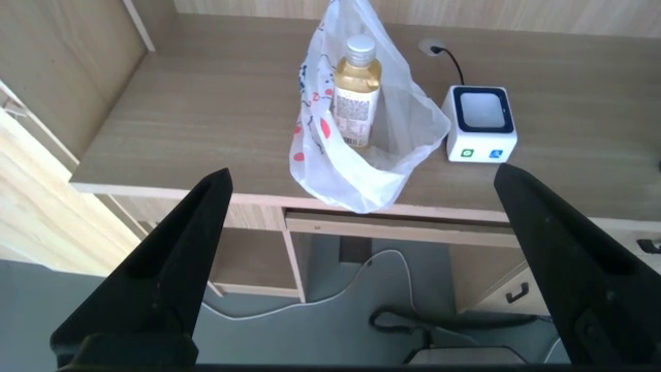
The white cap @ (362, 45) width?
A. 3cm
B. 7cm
A
